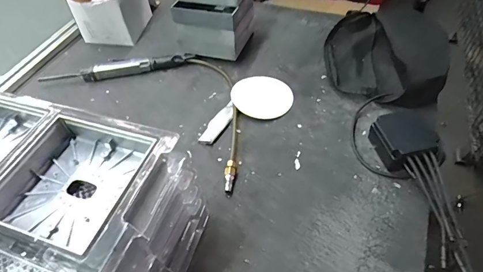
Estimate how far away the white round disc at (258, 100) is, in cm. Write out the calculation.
Edges: (230, 97), (294, 97)
Actual size ≈ 12.3 cm
Apparent size = 294 - 230 = 64 px
Focal length ≈ 340 px
Distance = focal length × actual size / apparent size = 340 × 12.3 / 64 = 65.3 cm
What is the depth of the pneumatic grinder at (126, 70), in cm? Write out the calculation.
Edges: (39, 82), (195, 55)
Actual size ≈ 34.3 cm
Apparent size = √((195 - 39)² + (82 - 55)²) = 158 px
Distance = focal length × actual size / apparent size = 340 × 34.3 / 158 = 73.8 cm
